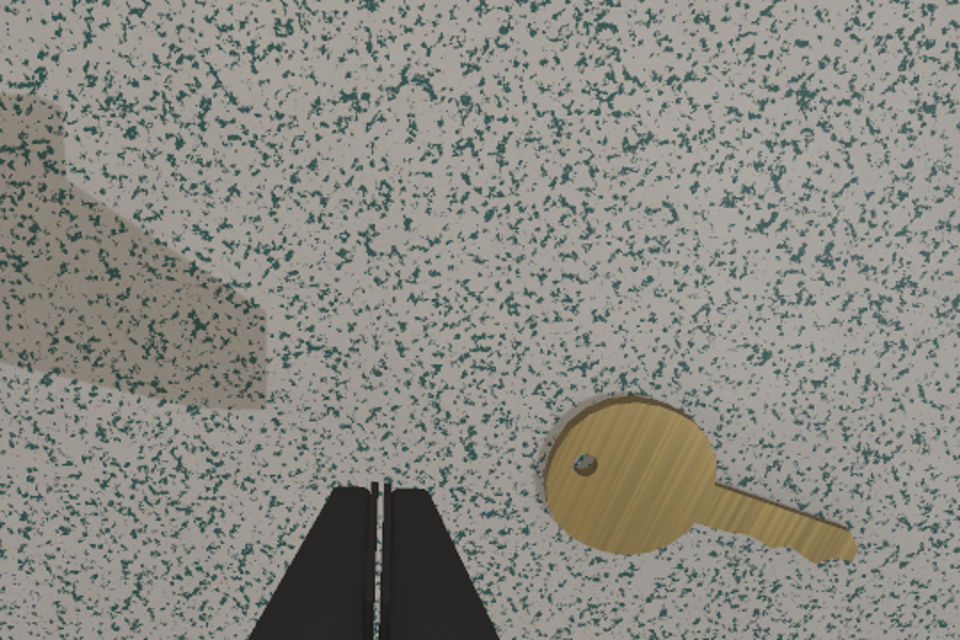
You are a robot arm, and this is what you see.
[request] Please state the horizontal and vertical adjustment that aligns the gripper's axis with the spot at 726,105. Measure in cm.
[reply] 5 cm right, then 5 cm up
[request] Please state the horizontal and vertical adjustment that aligns the gripper's axis with the spot at 560,205. Measure in cm.
[reply] 3 cm right, then 4 cm up
[request] Please state the horizontal and vertical adjustment that aligns the gripper's axis with the spot at 136,340. Measure in cm.
[reply] 4 cm left, then 1 cm up
[request] How much more forward travel do the fingers need to be level with the key near 664,486? Measure in cm.
[reply] about 4 cm
[request] Is the key near 664,486 on the left or right of the gripper as seen in the photo?
[reply] right
[request] Distance the end effector must still advance to come level with the spot at 136,340? Measure in cm.
[reply] about 4 cm
